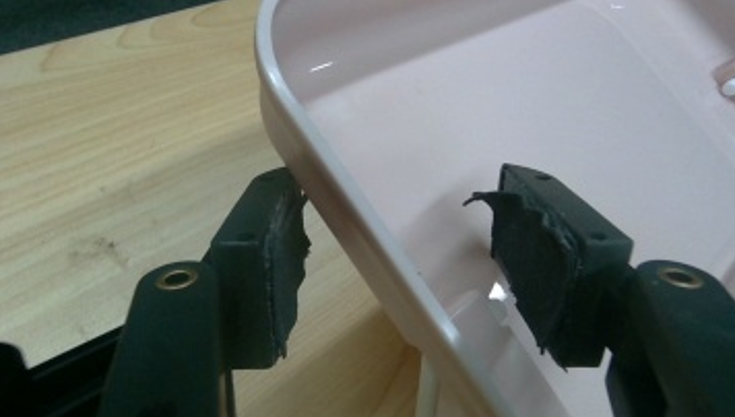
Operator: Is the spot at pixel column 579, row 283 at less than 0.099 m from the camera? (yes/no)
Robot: yes
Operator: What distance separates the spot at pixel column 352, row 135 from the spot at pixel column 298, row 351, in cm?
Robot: Somewhere around 10.5 cm.
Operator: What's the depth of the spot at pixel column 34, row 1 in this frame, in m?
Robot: The camera is 1.091 m from the spot at pixel column 34, row 1.
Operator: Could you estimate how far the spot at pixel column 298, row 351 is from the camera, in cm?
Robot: That's 19.8 cm.
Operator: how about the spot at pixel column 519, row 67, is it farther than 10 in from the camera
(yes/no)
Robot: no
